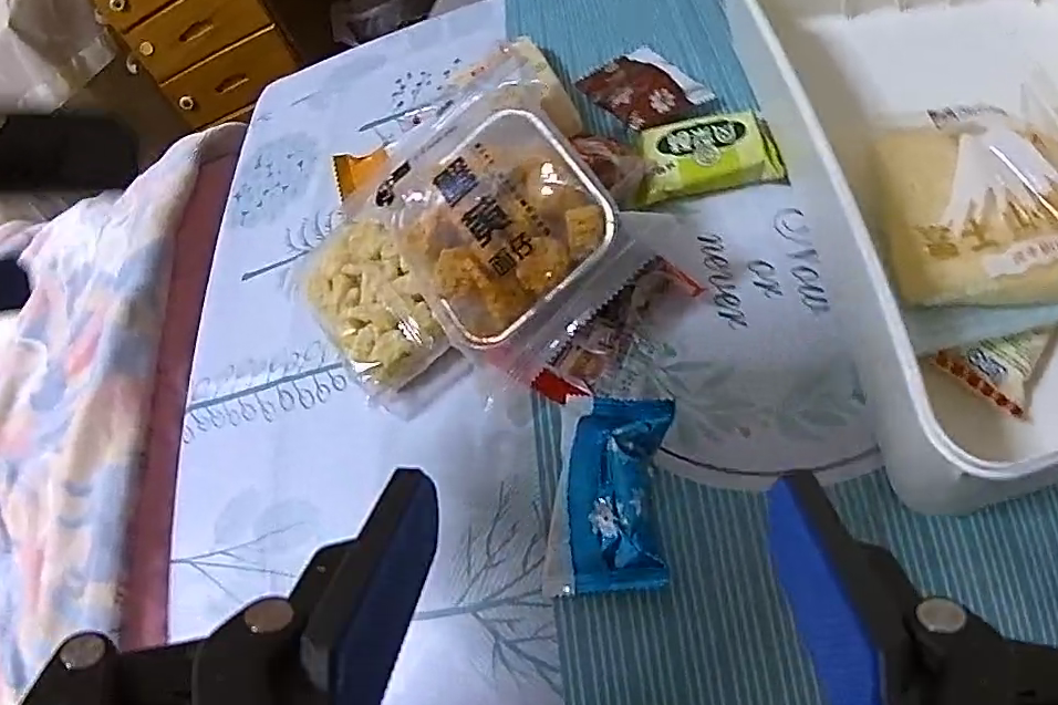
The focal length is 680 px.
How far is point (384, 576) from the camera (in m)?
0.09
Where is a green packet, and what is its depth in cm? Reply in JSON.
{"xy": [703, 145], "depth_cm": 32.7}
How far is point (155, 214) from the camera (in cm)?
59.1
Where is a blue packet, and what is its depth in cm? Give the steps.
Pixel: (613, 493)
Opposite edges: (615, 592), (620, 400)
Size in pixels = sqrt((620 - 615)^2 + (592 - 400)^2) = 192 px
True size ≈ 7.3 cm
Distance from the camera = focal length * true size / size in pixels = 680 * 7.3 / 192 = 25.9 cm
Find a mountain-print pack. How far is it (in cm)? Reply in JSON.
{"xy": [997, 230], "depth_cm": 23.7}
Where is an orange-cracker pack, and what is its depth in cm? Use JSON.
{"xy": [506, 230], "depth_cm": 27.0}
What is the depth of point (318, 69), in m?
0.50
